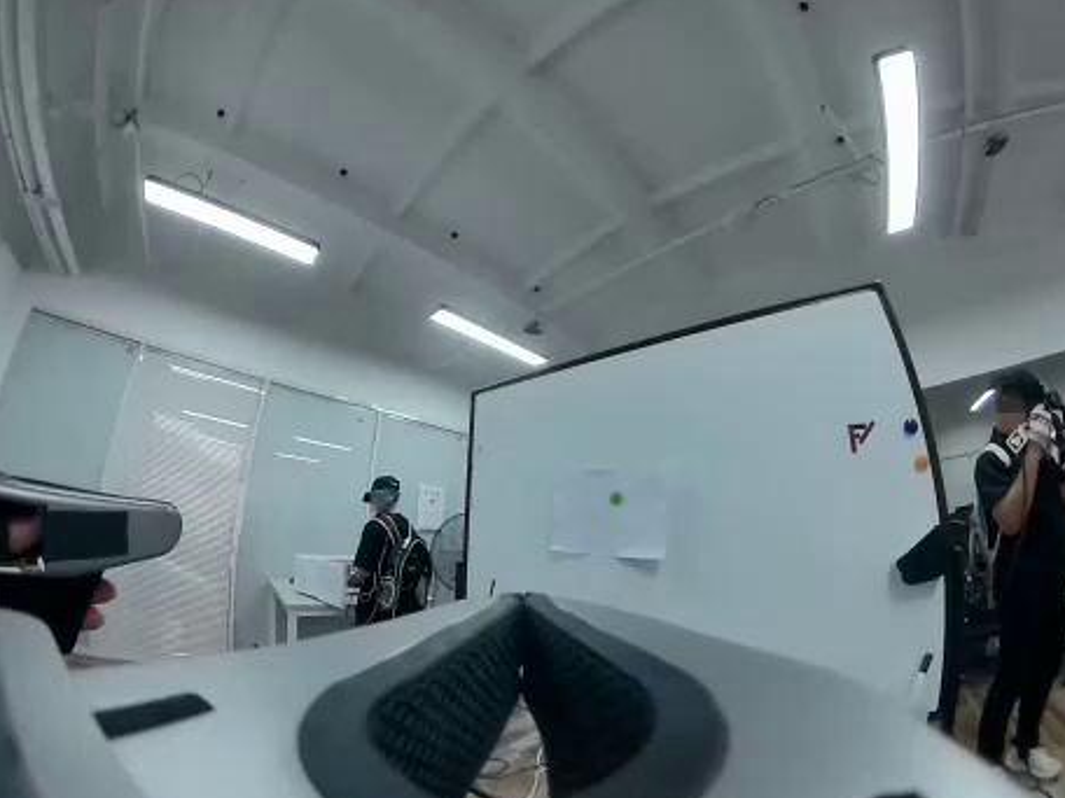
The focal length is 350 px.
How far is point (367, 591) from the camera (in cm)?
201.9
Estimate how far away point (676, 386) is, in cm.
83.0
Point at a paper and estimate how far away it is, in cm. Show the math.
Position in the image: (606, 512)
Opposite edges: (607, 470), (607, 556)
Span in the image = 556 - 470 = 86 px
Actual span ≈ 21.6 cm
Depth = focal length · actual span / span in the image = 350 · 21.6 / 86 = 87.9 cm
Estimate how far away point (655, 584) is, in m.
0.73
